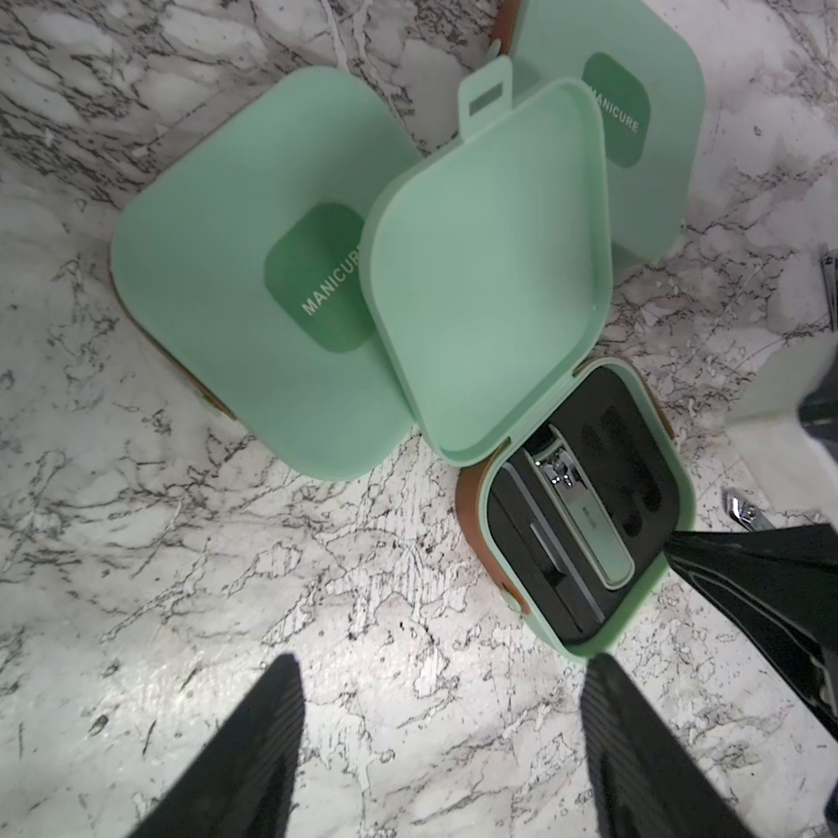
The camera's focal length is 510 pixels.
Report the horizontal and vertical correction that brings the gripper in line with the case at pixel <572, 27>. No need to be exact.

58 millimetres right, then 119 millimetres up

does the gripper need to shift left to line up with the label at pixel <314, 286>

yes

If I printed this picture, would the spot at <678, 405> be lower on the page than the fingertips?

no

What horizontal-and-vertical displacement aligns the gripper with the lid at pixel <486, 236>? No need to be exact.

18 millimetres right, then 55 millimetres up

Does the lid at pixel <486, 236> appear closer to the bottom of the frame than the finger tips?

no

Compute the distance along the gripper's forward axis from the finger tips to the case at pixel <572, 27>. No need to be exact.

188 millimetres

